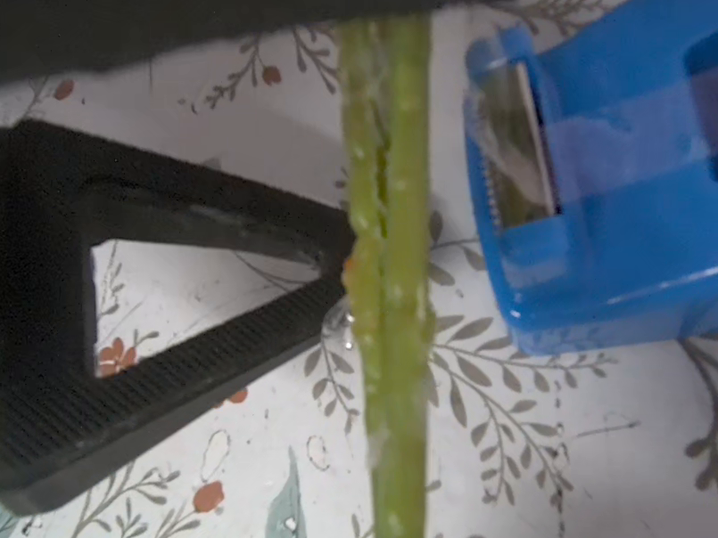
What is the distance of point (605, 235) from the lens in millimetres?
99

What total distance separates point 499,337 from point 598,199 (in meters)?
0.041

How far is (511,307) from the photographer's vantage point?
106 millimetres

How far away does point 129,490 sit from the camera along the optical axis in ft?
0.529

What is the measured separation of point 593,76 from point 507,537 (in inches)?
3.42

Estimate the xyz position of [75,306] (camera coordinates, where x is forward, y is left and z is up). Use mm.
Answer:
(100, 45, -6)

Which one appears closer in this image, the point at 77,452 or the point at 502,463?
the point at 77,452

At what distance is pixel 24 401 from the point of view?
0.289 ft

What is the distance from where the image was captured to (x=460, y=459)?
5.08 inches

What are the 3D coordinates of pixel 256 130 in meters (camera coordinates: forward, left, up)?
(0.172, 0.027, 0.034)

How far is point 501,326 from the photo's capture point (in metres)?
0.133

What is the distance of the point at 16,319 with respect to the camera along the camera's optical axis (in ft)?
0.307

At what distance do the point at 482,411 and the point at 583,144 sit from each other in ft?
0.189

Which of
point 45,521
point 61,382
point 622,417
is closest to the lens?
point 61,382

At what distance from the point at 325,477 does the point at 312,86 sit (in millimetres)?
95

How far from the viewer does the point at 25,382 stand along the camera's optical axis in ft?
0.291

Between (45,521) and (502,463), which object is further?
(45,521)

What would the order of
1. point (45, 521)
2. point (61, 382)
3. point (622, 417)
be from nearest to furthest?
point (61, 382), point (622, 417), point (45, 521)

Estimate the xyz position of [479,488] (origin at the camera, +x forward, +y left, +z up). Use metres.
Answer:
(0.126, -0.027, -0.045)

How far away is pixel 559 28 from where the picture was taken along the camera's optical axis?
0.144 metres

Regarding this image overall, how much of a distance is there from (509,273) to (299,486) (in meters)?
0.076

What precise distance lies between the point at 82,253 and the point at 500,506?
0.094 metres
